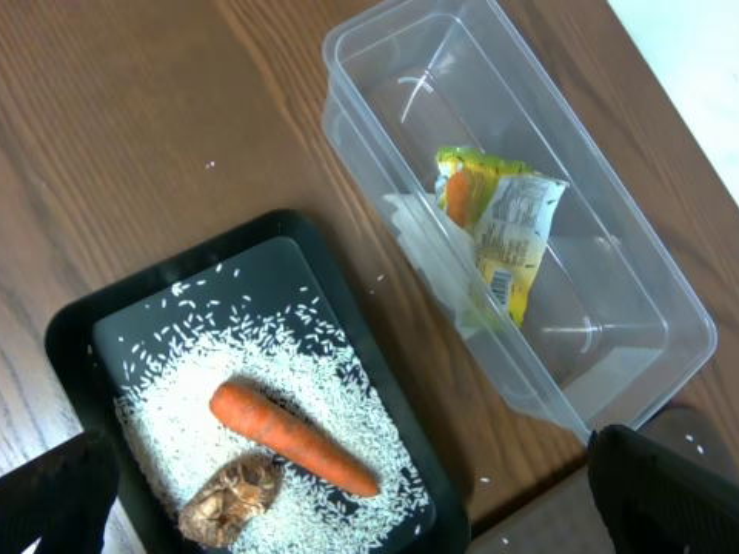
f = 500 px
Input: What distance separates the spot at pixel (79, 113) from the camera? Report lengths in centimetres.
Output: roughly 36.2 centimetres
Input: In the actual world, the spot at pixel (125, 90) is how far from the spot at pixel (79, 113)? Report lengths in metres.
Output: roughly 0.038 metres
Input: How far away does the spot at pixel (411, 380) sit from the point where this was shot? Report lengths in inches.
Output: roughly 15.5 inches
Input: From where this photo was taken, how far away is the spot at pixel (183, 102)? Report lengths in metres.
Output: roughly 0.383 metres
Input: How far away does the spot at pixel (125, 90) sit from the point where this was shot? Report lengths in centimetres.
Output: roughly 37.3 centimetres
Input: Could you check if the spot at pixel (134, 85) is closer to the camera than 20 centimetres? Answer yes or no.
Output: no
